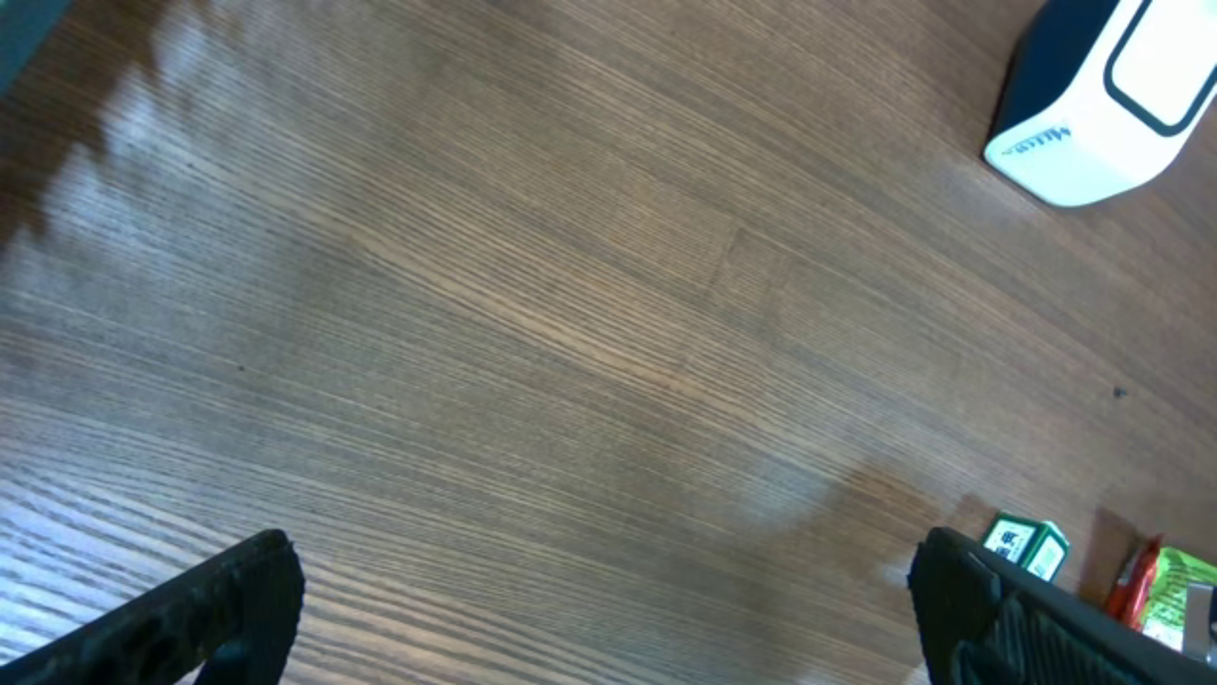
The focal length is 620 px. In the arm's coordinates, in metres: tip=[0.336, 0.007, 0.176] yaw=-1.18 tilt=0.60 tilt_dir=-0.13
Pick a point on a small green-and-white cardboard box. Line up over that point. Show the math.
Small green-and-white cardboard box: pixel (1029, 541)
Spot straight below the gripper: (467, 442)
Error right in the picture ~ 0.312 m
Error up in the picture ~ -0.062 m
Picture right, in the arm's axes = (cos(yaw), sin(yaw)) = (cos(-1.18), sin(-1.18)) = (0.381, -0.925)
Picture up, in the arm's axes = (-sin(yaw), cos(yaw)) = (0.925, 0.381)
Move = error right * picture right + error up * picture up = 0.312 * (0.381, -0.925) + (-0.062) * (0.925, 0.381) = (0.062, -0.312) m
New position = tip + move = (0.336, 0.007) + (0.062, -0.312) = (0.398, -0.305) m
Length of the move = sqrt(0.062**2 + (-0.312)**2) = 0.318 m
Already lined up (within 0.02 m)? 0.318 >= 0.02, so no
